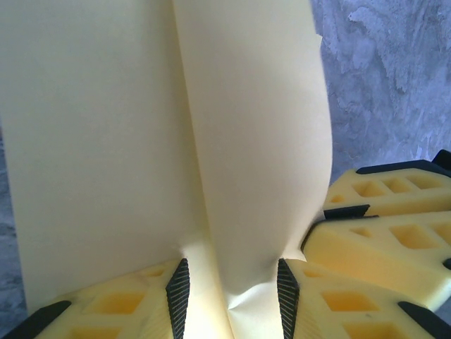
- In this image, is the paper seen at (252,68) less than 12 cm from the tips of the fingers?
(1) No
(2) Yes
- 2
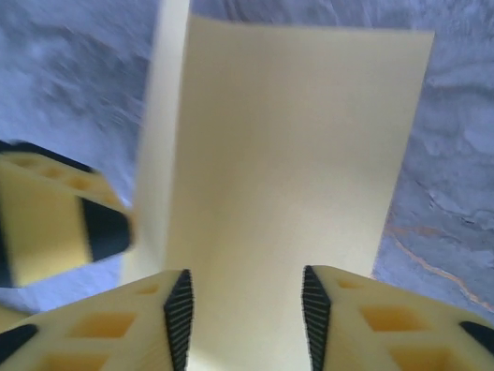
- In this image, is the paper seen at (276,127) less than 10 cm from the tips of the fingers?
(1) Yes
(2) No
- 1
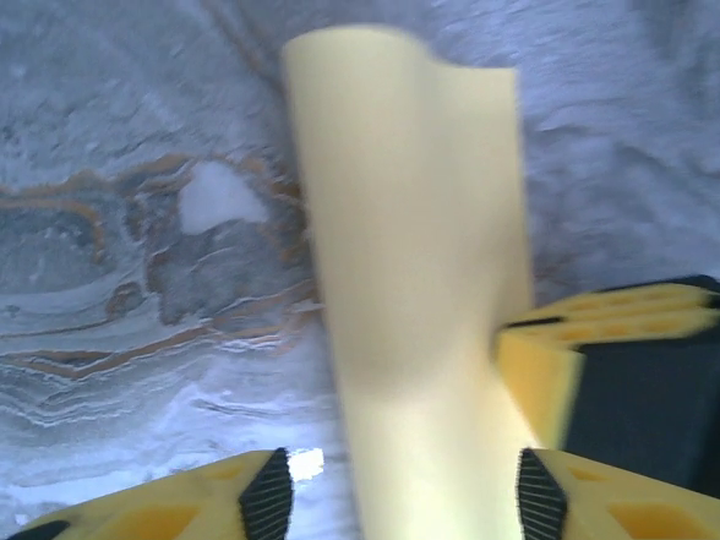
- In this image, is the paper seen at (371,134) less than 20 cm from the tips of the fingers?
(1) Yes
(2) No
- 1
